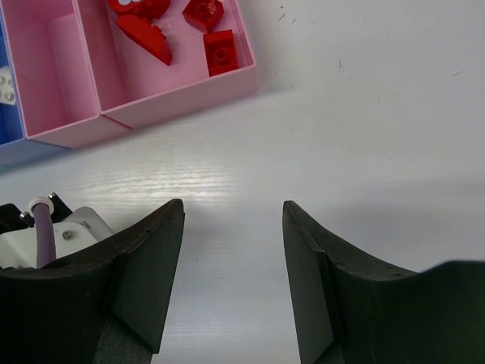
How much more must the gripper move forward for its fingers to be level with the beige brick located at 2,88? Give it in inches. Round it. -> 8
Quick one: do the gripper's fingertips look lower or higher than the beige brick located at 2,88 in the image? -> lower
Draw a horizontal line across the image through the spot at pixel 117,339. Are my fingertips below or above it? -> above
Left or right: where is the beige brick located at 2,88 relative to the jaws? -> left
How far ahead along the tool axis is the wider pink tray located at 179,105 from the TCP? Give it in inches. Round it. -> 7
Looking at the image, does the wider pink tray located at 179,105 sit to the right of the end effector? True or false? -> false
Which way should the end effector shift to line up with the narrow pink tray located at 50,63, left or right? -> left
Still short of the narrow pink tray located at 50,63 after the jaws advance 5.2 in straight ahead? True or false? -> true
